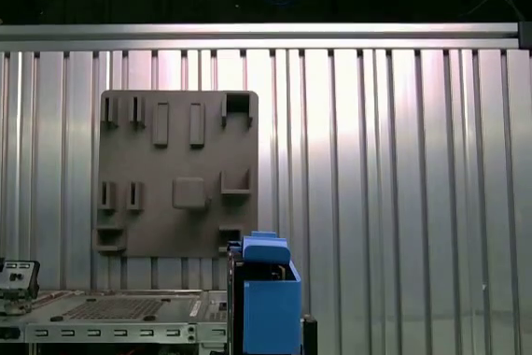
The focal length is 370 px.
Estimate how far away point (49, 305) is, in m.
0.376
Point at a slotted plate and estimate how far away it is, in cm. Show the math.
Pixel: (115, 308)
Edge pixels: (72, 309), (158, 309)
Size in pixels = 158 - 72 = 86 px
Real size ≈ 8.4 cm
Distance = focal length * real size / size in pixels = 370 * 8.4 / 86 = 36.1 cm
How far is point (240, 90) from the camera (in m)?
0.494
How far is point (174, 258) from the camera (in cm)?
48.0
